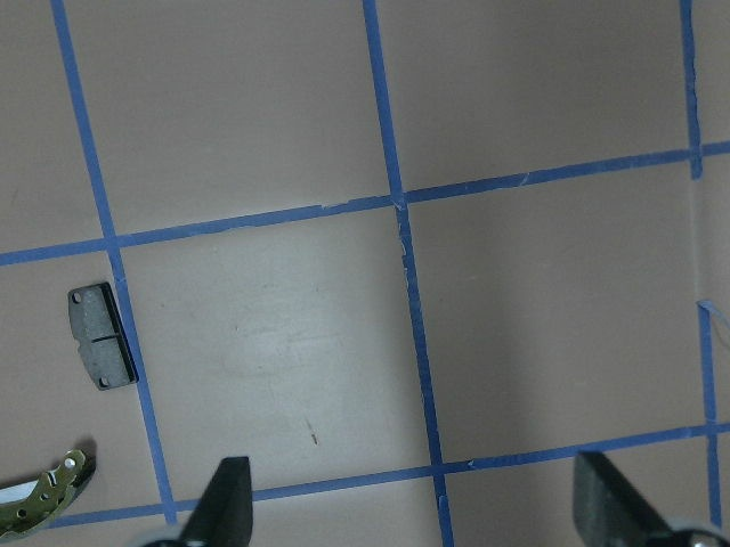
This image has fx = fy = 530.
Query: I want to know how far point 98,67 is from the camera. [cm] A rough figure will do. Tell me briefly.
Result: Point 98,67 lies at roughly 42 cm from the camera.
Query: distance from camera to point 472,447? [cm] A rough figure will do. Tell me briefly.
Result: The camera sees point 472,447 at a depth of 46 cm.
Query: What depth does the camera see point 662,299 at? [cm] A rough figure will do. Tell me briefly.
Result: Point 662,299 lies at roughly 44 cm from the camera.
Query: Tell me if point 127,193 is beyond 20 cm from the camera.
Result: yes
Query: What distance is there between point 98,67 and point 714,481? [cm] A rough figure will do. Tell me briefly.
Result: In the real scene, point 98,67 and point 714,481 are separated by 63 cm, point to point.
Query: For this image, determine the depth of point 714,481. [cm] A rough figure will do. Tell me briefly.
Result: Point 714,481 lies at roughly 47 cm from the camera.
